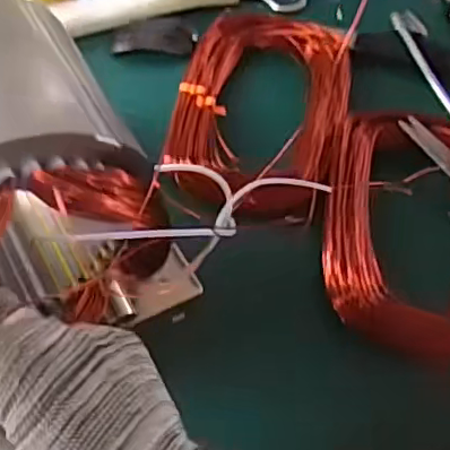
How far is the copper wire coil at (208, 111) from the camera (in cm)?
47.2
